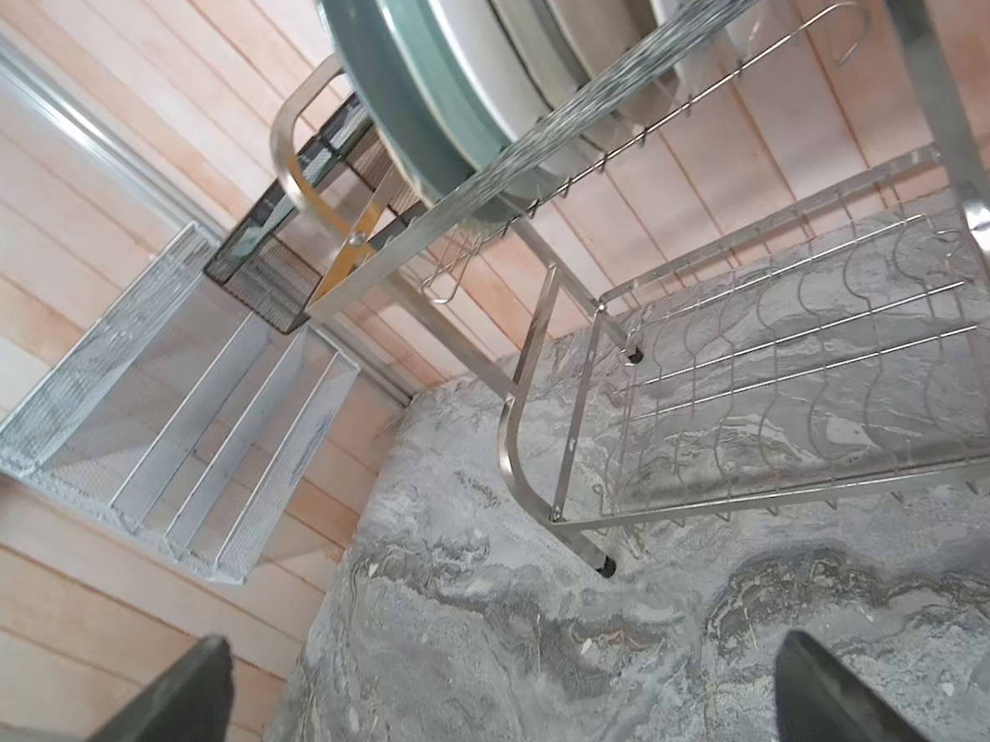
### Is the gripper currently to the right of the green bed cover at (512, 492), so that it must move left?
I don't see the green bed cover anywhere in the frame.

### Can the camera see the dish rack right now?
Yes

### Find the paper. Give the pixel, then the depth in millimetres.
I can't tell, because I don't see any paper.

